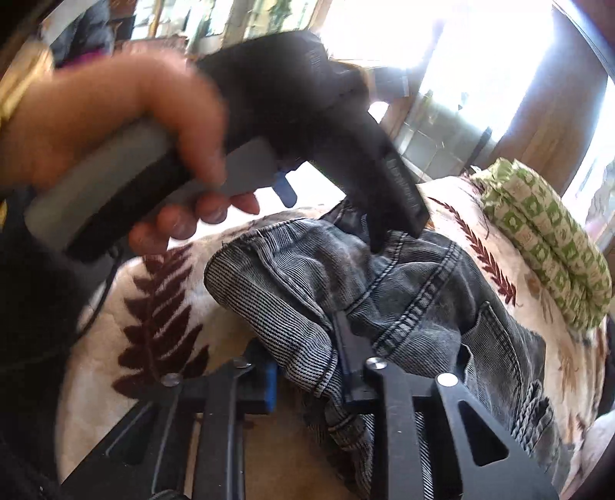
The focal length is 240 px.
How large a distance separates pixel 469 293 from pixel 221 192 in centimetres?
17.0

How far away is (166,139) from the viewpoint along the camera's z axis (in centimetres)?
6.7

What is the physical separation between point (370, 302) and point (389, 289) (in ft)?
0.06

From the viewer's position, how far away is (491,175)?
0.36m

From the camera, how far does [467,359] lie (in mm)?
129

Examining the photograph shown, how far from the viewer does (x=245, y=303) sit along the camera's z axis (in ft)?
0.31

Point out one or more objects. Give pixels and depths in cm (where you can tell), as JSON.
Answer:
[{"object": "pants", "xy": [423, 292], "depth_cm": 13.7}, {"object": "quilt", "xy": [546, 246]}]

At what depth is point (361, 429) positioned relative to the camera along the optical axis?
0.08 m

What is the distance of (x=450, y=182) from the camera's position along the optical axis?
473 mm

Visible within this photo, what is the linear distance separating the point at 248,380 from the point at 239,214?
16.7cm

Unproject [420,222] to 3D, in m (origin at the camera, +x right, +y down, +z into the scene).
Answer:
(0.064, -0.019, 0.119)

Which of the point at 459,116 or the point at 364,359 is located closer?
the point at 364,359

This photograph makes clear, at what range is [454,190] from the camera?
0.42m

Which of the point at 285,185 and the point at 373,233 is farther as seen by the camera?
the point at 285,185

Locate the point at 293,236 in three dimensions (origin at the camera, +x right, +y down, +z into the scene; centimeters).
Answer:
(-0.7, -1.1, 13.1)

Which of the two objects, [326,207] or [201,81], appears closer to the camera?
[201,81]

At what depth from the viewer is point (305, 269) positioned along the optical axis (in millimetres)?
121

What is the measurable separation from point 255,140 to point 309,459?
15.5 centimetres
